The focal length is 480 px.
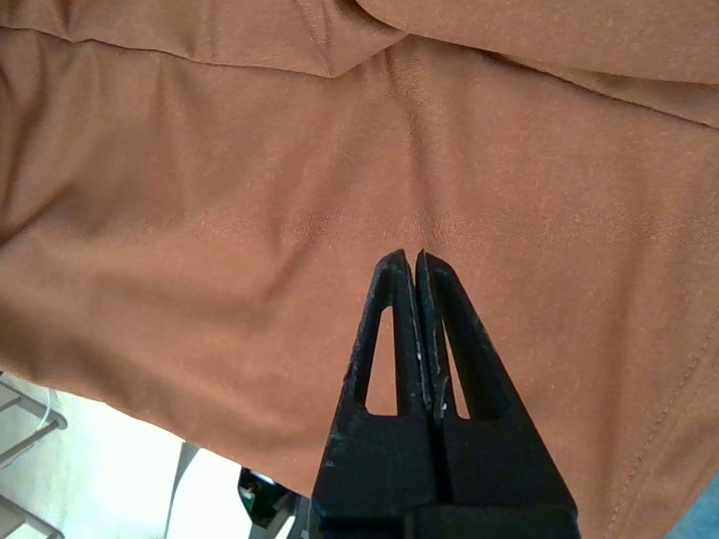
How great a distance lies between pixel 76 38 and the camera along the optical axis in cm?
21.8

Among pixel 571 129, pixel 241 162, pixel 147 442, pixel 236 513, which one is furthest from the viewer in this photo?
pixel 147 442

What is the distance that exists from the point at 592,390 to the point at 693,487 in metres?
0.057

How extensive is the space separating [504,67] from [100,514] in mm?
1687

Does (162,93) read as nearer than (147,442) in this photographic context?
Yes

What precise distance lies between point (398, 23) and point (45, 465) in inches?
68.84

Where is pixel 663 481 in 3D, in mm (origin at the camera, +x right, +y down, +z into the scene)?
(123, 86, 189)

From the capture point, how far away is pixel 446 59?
17.0 cm

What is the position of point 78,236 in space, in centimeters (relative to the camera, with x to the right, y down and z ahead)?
(-14.2, -1.7, 24.4)

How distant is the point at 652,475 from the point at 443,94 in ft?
0.567

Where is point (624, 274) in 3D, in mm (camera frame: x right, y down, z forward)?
(94, 2, 167)

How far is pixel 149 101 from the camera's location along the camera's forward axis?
0.208 meters

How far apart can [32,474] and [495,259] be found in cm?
180.7

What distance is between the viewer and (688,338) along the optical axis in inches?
6.76

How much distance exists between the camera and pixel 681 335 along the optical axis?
172mm

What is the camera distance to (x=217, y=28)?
18.5cm

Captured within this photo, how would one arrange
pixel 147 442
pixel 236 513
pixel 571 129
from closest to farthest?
1. pixel 571 129
2. pixel 236 513
3. pixel 147 442

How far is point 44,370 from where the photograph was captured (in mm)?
270

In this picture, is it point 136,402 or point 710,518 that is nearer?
point 710,518

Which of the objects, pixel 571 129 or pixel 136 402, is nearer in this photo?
pixel 571 129

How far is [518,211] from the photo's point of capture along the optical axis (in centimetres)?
17.7

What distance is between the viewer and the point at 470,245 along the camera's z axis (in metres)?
0.186

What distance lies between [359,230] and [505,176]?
2.42 inches
